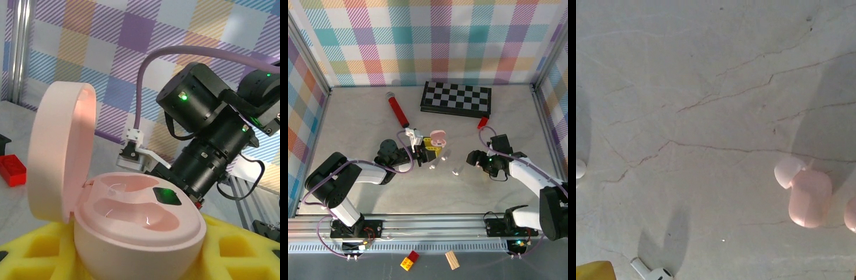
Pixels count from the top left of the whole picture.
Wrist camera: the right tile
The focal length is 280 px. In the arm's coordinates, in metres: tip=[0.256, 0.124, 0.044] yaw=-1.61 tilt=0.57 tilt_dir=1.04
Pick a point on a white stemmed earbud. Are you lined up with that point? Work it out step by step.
White stemmed earbud: pixel (656, 279)
Spot straight below the gripper: (773, 235)
Gap right in the image ≈ -0.067 m
Gap up in the image ≈ -0.040 m
Image right, in the arm's axes = (cos(yaw), sin(yaw)) = (cos(-1.61), sin(-1.61)) = (-0.039, -0.999)
Image up, in the arm's axes = (-sin(yaw), cos(yaw)) = (0.999, -0.039)
Move = gap right × image right + gap up × image up = -0.067 × (-0.039, -0.999) + (-0.040) × (0.999, -0.039) = (-0.037, 0.068) m
Target = tip + move = (0.256, 0.124) + (-0.037, 0.068) = (0.219, 0.192) m
Distance to move = √((-0.037)² + 0.068²) = 0.077 m
Lined up (within 0.02 m)? 0.077 ≥ 0.02, so no
